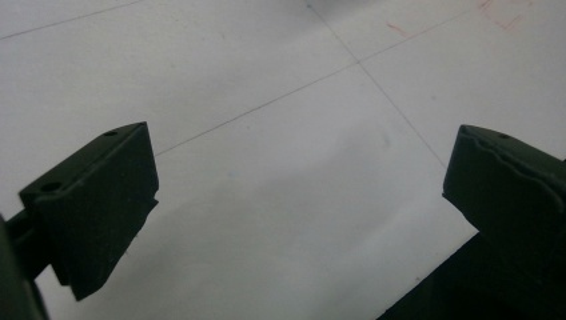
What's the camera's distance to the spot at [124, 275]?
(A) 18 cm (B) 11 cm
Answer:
B
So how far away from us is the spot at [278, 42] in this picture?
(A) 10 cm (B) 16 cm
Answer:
B
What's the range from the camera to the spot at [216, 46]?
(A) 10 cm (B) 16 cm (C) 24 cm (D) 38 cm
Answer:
B
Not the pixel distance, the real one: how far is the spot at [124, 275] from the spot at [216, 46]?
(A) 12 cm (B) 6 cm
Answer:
A
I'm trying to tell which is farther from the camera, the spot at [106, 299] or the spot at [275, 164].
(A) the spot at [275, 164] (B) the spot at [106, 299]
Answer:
A
